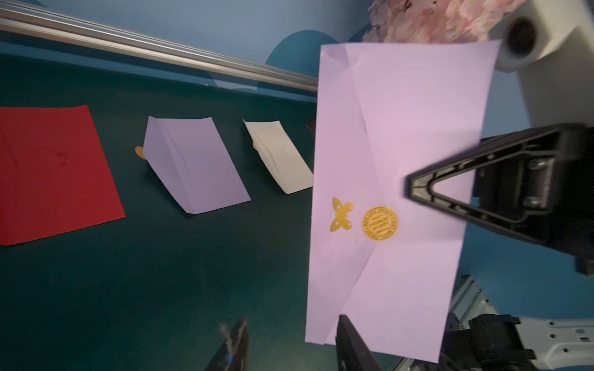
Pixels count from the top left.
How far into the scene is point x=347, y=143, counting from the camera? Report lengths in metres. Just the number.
0.142
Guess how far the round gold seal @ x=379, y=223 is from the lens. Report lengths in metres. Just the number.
0.148
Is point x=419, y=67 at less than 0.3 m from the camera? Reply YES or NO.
YES
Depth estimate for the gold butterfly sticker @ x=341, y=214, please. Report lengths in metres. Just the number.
0.150
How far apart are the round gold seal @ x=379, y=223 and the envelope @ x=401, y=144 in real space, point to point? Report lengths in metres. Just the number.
0.052
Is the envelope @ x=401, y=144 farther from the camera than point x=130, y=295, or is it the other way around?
point x=130, y=295
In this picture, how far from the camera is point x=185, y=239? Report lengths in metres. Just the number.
0.323
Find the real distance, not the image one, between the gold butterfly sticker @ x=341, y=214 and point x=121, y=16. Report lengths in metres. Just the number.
0.526
